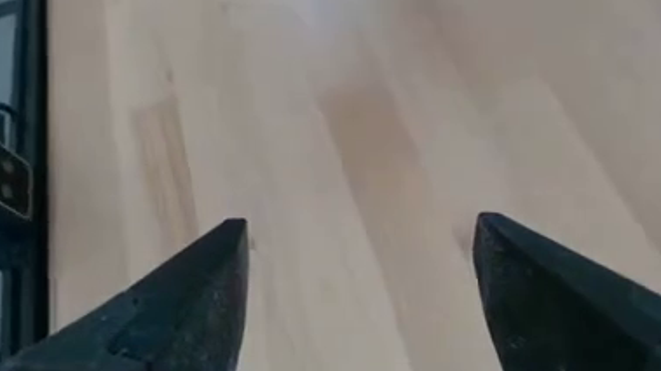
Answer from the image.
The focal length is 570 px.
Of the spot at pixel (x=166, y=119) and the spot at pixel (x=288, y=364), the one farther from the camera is the spot at pixel (x=166, y=119).
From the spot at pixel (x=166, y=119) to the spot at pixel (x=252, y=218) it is 4.1 in.
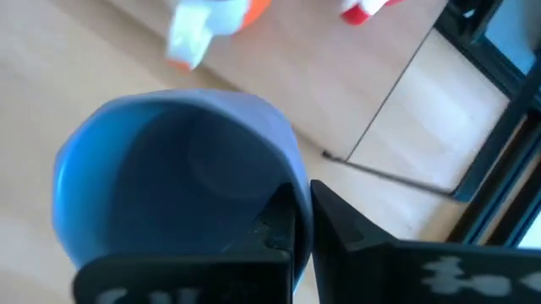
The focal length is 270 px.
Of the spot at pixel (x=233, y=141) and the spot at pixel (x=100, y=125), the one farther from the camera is the spot at pixel (x=233, y=141).
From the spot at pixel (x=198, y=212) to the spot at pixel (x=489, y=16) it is 14.2 in.
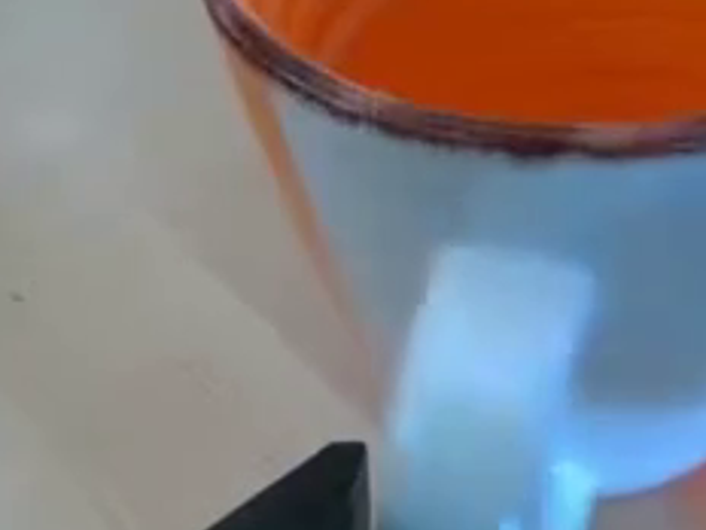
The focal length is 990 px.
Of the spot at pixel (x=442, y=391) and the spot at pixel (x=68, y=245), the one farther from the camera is the spot at pixel (x=68, y=245).
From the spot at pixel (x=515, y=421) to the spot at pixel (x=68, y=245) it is 6.7 in.
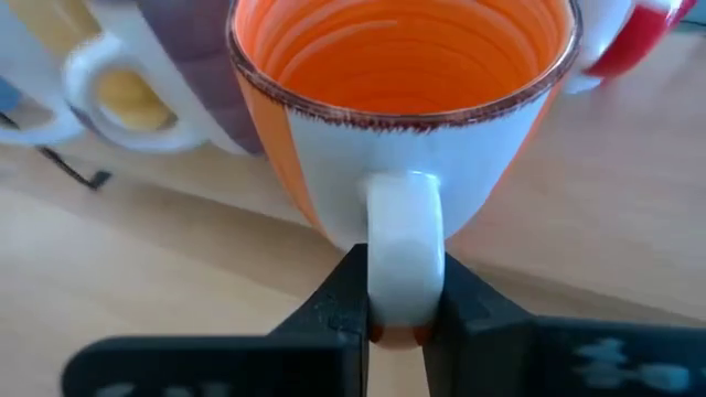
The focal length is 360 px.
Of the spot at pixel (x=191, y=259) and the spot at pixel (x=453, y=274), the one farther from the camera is the spot at pixel (x=191, y=259).
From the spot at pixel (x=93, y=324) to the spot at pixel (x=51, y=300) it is 1.6 in.
